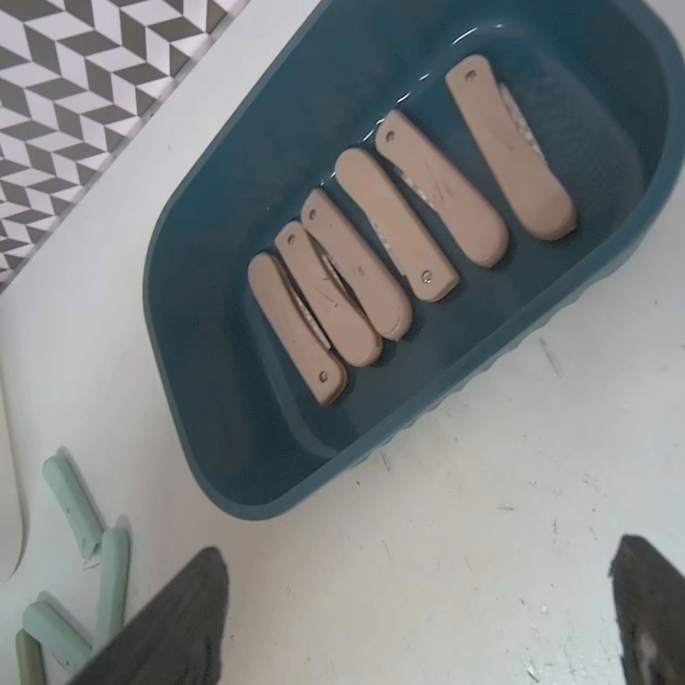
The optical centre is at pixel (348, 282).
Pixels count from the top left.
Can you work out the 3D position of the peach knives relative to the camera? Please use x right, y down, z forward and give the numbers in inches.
[0.5, -1.4, 9.7]
